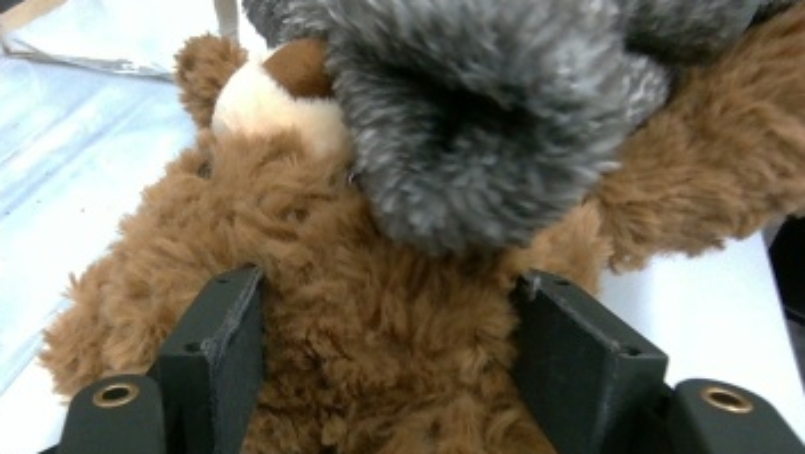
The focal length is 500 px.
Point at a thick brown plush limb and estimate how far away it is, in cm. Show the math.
Position in the image: (724, 169)
Opposite edges: (698, 69), (752, 231)
Size in pixels = sqrt((752 - 698)^2 + (231 - 69)^2) = 171 px
Real size: about 4.7 cm
Depth = focal length * real size / size in pixels = 500 * 4.7 / 171 = 13.7 cm
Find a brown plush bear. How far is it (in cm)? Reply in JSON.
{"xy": [397, 452], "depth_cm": 9.2}
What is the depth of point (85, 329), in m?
0.121
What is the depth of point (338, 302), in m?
0.094
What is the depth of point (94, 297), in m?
0.124
